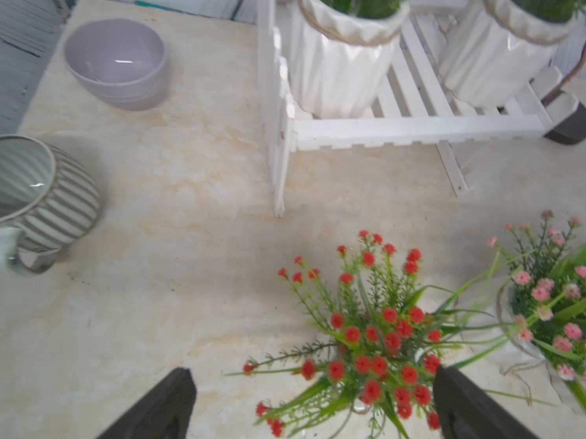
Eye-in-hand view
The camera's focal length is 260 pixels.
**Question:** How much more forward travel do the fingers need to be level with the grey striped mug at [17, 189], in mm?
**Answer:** 200 mm

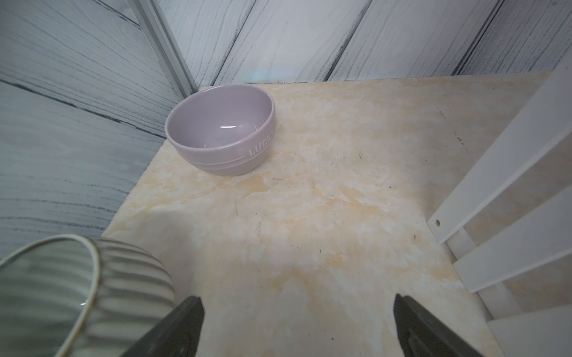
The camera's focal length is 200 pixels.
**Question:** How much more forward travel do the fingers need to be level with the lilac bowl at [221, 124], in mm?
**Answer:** 204 mm

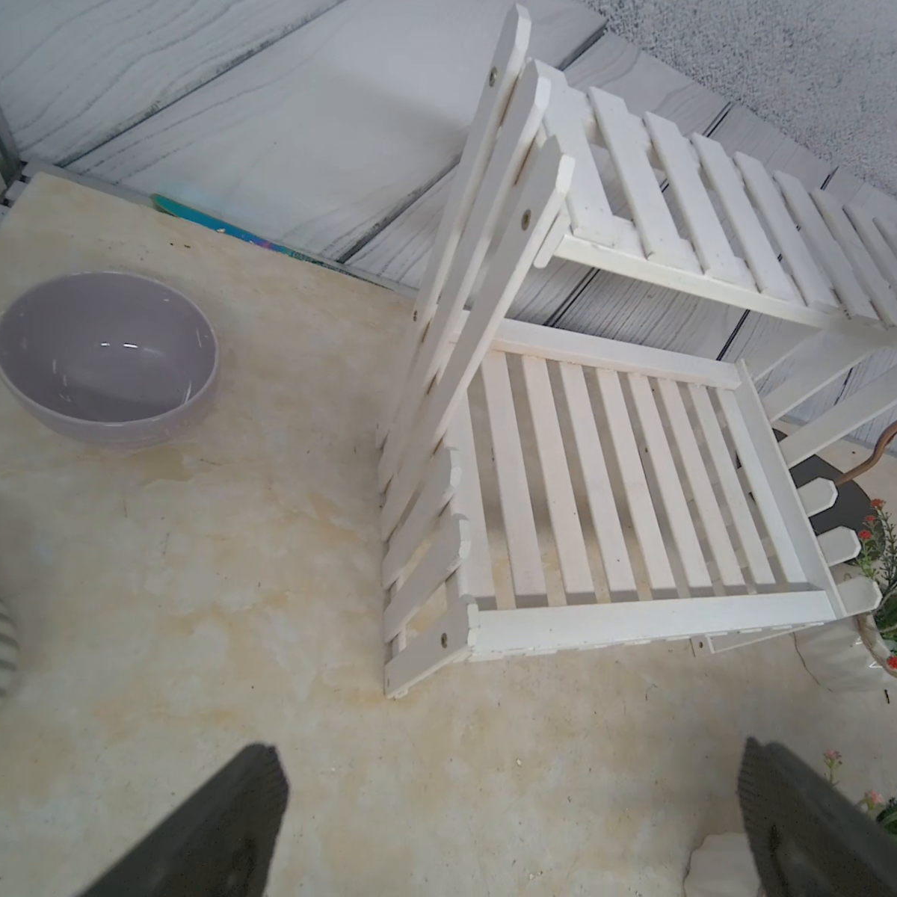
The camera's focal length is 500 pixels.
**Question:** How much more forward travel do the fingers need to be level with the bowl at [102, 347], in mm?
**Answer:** 284 mm

